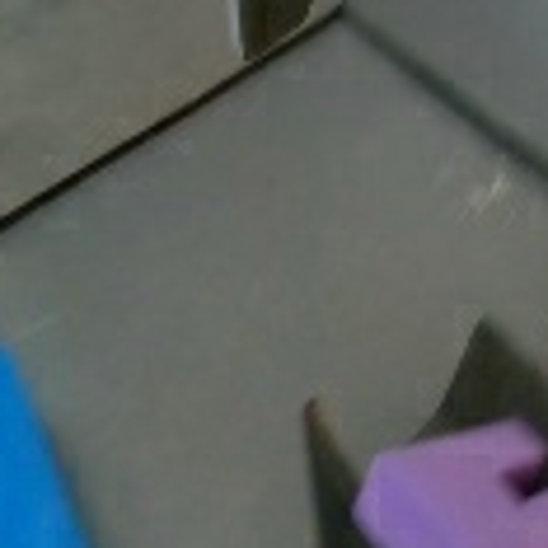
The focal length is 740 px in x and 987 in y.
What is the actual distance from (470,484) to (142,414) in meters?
0.180

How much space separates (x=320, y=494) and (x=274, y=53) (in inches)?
12.28

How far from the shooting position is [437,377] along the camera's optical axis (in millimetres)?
364

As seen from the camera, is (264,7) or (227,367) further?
(227,367)

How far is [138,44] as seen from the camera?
1.611ft

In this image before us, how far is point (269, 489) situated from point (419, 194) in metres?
0.176

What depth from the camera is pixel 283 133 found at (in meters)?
0.488

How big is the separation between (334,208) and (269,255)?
4.8 centimetres

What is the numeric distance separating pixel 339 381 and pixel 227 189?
0.447 feet

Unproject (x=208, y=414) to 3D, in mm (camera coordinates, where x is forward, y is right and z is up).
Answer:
(369, -32, -52)

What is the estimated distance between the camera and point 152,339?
0.400m

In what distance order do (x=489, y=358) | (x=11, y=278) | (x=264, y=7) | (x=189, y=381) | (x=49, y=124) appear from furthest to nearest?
1. (x=49, y=124)
2. (x=11, y=278)
3. (x=189, y=381)
4. (x=489, y=358)
5. (x=264, y=7)

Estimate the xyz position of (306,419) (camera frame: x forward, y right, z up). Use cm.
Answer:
(27.0, 1.3, -4.0)

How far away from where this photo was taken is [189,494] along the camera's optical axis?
34.5 centimetres

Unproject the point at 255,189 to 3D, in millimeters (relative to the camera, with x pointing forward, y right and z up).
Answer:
(459, -10, 39)

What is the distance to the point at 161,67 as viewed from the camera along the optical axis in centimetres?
49.6

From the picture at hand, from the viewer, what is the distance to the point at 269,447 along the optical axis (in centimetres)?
35.4

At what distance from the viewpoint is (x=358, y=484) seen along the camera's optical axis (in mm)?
265

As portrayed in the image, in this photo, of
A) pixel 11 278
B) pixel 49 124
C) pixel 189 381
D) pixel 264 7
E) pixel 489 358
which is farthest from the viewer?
pixel 49 124

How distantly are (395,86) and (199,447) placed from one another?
24.7 cm

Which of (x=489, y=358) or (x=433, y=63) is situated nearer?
(x=489, y=358)

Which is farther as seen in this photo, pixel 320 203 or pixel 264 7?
pixel 320 203

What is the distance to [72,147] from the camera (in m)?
0.474
